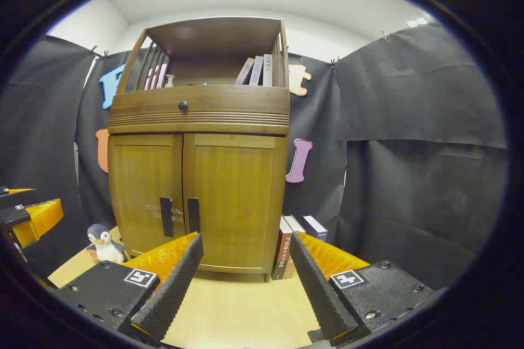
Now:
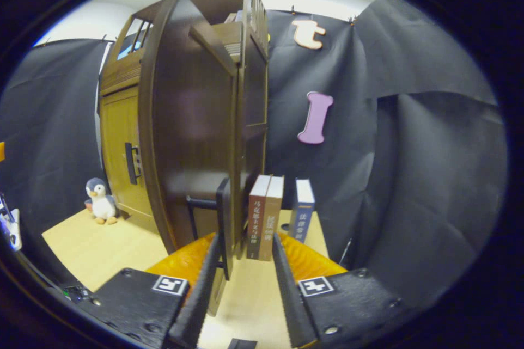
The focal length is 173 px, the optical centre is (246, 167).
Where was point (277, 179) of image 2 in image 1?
[288, 217]
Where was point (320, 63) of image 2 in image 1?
[304, 110]
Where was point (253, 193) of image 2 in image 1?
[284, 231]
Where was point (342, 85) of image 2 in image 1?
[319, 129]
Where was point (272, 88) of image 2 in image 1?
hidden
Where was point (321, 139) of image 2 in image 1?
[302, 178]
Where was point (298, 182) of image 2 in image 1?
[305, 218]
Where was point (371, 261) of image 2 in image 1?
hidden
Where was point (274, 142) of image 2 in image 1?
hidden
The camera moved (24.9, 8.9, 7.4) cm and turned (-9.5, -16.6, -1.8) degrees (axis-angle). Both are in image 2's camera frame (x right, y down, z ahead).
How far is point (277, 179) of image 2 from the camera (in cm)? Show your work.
In image 1: (288, 217)
Lens distortion: too large to triangulate
Estimated depth: about 52.3 cm
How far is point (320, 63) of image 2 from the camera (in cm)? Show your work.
In image 1: (304, 110)
Lens distortion: too large to triangulate
Estimated depth: about 71.9 cm
